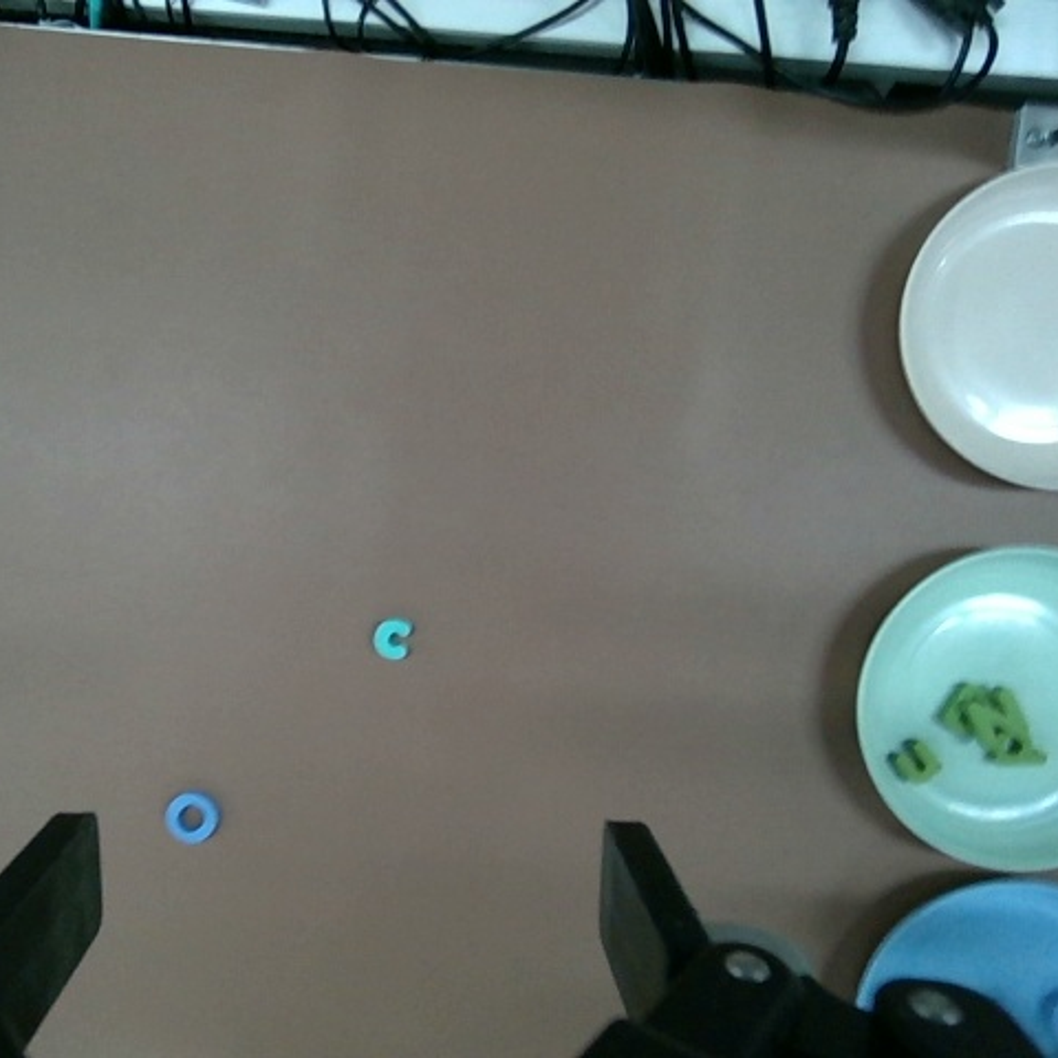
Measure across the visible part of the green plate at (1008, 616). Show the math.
Physical size ≈ 19.5 cm
Edges: (980, 552), (980, 865)
Apparent size = 865 − 552 = 313 px
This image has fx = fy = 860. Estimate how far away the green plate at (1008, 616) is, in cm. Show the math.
Depth = focal length × physical size ÷ apparent size = 860 × 19.5 ÷ 313 = 53.6 cm
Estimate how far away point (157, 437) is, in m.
0.56
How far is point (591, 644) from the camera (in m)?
0.55
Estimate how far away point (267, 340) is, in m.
0.55
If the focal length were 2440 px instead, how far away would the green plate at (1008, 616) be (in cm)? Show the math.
Depth = focal length × physical size ÷ apparent size = 2440 × 19.5 ÷ 313 = 152.0 cm
